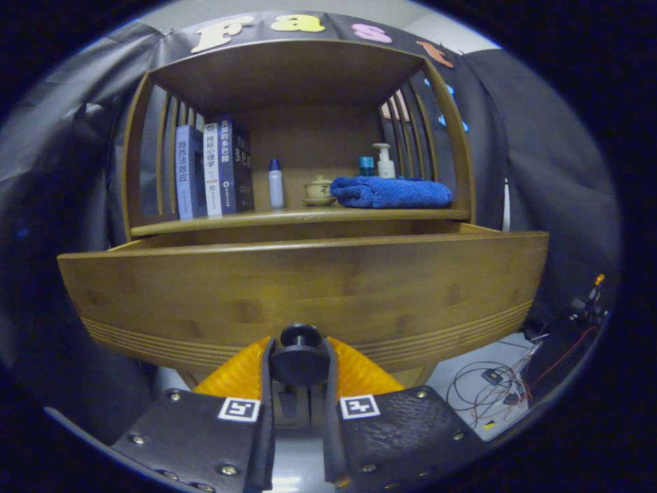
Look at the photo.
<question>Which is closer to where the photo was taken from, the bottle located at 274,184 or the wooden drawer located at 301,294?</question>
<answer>wooden drawer</answer>
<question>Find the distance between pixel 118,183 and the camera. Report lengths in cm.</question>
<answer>45.0</answer>
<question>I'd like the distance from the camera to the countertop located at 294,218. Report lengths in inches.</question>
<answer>11.1</answer>
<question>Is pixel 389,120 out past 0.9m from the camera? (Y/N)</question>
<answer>N</answer>
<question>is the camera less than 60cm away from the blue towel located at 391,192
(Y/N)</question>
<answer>Y</answer>
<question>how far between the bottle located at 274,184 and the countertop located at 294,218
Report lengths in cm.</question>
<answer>28.5</answer>
